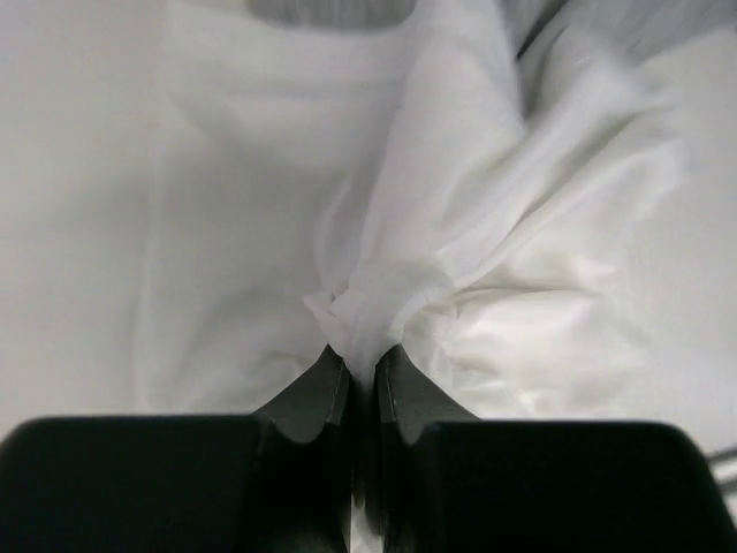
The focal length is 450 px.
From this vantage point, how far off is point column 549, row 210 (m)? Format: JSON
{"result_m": 0.17}
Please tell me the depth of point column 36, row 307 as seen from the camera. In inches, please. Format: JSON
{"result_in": 7}
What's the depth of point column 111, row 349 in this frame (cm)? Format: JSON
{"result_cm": 18}
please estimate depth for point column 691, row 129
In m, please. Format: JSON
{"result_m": 0.19}
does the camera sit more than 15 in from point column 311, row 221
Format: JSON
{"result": false}
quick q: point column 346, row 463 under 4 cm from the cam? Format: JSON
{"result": false}
